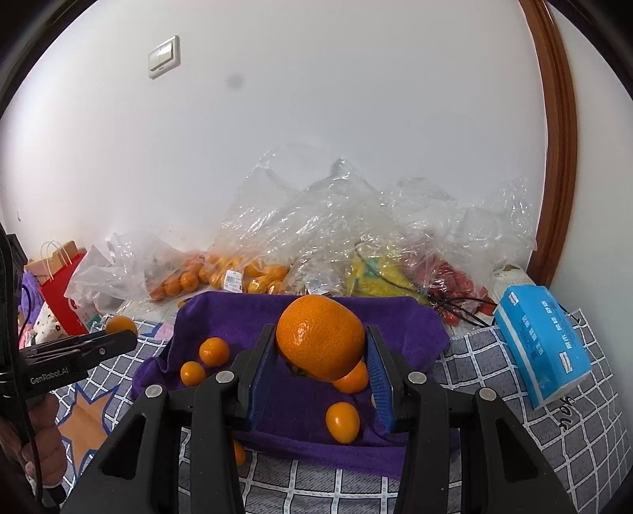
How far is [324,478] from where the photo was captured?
16.4 cm

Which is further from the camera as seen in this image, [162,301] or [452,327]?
[162,301]

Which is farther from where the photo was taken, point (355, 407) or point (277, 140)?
point (277, 140)

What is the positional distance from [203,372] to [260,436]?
12.2cm

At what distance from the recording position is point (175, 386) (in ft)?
0.841

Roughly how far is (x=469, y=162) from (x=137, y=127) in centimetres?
70.5

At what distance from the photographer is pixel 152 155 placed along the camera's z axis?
0.407 m

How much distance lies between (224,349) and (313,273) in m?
0.174

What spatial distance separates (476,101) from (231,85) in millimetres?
443

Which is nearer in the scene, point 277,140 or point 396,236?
point 396,236

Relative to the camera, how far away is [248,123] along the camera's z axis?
1.210ft

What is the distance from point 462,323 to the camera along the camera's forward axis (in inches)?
11.56

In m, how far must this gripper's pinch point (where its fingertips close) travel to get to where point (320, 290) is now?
0.236

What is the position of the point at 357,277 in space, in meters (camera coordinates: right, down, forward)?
(0.055, 0.012, 0.361)

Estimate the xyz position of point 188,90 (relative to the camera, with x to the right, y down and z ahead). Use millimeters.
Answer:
(-262, -354, 331)

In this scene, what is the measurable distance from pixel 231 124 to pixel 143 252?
0.281 meters

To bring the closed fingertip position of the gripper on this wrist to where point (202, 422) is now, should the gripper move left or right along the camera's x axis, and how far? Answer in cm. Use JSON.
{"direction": "left", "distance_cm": 3.4}

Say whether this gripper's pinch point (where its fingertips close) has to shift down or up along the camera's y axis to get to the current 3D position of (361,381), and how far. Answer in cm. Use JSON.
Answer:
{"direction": "down", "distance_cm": 7.9}

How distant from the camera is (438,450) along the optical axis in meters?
0.043

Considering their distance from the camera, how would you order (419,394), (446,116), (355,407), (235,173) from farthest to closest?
(235,173)
(446,116)
(355,407)
(419,394)

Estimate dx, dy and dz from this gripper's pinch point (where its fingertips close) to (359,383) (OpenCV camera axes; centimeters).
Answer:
(3.9, 8.1, 10.0)

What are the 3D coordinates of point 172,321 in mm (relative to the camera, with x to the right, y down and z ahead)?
(-266, 93, 374)

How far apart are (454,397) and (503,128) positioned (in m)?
0.484

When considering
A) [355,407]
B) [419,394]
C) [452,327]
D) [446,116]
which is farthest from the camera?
[446,116]

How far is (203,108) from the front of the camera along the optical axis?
1.157ft

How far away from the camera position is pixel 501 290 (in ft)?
1.088

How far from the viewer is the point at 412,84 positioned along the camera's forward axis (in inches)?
11.78
